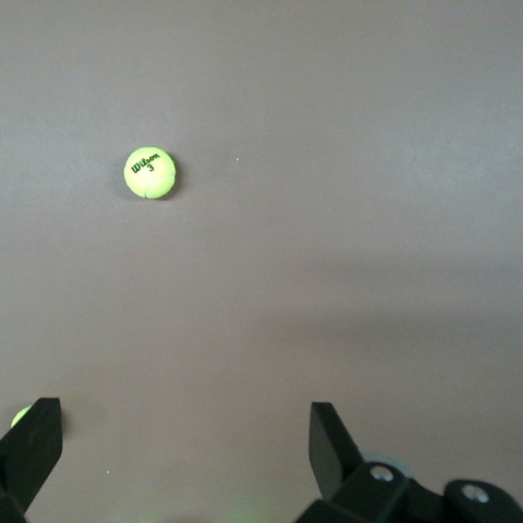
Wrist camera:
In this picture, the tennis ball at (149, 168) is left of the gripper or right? Left.
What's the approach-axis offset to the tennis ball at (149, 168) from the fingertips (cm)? About 39.9cm.
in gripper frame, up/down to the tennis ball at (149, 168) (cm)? 15.5cm up.
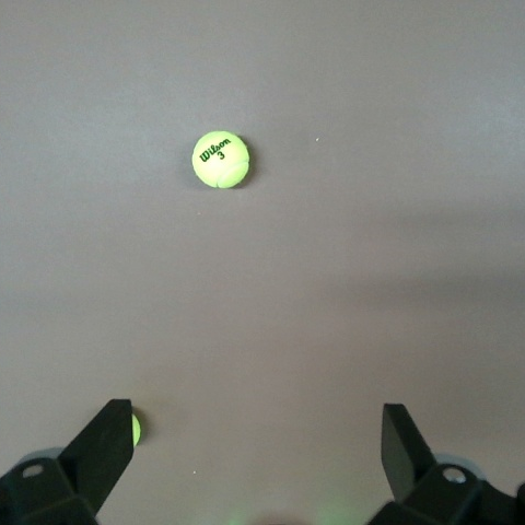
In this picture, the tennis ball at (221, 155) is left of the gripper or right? Left.
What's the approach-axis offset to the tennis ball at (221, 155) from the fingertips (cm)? About 34.5cm.
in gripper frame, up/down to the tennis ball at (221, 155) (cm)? 16.2cm up.
